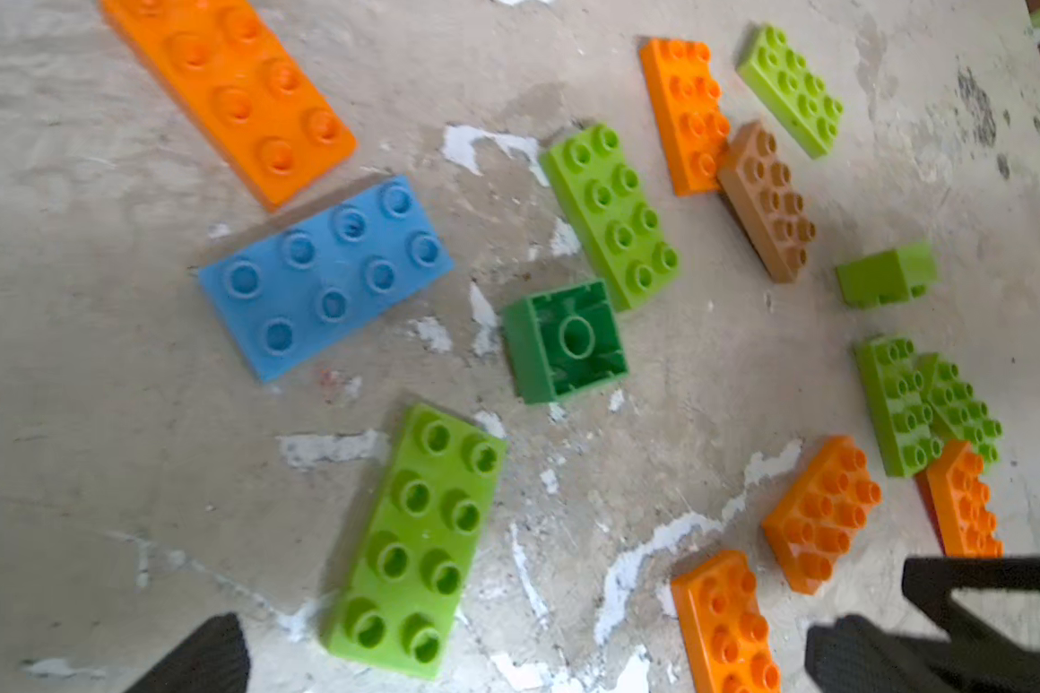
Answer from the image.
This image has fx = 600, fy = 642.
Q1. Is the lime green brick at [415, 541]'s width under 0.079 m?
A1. Yes

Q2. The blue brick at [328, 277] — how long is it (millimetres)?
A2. 63 mm

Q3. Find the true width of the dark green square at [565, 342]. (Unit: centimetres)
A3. 4 cm

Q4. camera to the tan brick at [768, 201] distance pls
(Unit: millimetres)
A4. 254 mm

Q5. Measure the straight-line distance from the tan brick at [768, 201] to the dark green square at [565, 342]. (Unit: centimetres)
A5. 12 cm

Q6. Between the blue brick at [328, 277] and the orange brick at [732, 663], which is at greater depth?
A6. The orange brick

